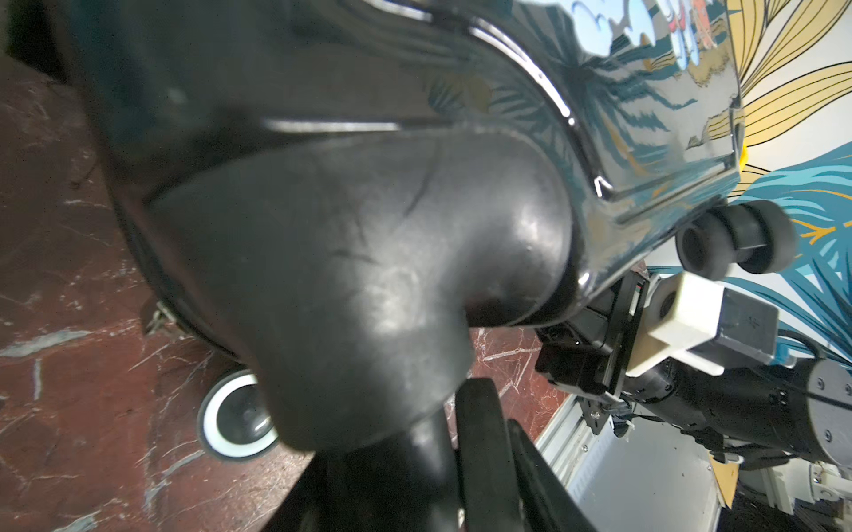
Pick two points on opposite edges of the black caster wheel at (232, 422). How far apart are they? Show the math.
Actual span ≈ 5.1 cm
Edges: (217, 381), (247, 460)
Span in pixels = √((247 − 217)² + (460 − 381)²) = 85 px
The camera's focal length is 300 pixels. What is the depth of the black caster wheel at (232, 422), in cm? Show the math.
Distance from the camera = focal length × actual span ÷ span in pixels = 300 × 5.1 ÷ 85 = 18.0 cm
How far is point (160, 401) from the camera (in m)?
0.20
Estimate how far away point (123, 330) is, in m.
0.19
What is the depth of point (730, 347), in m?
0.15
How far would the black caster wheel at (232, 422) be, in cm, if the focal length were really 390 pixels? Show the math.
Distance from the camera = focal length × actual span ÷ span in pixels = 390 × 5.1 ÷ 85 = 23.4 cm
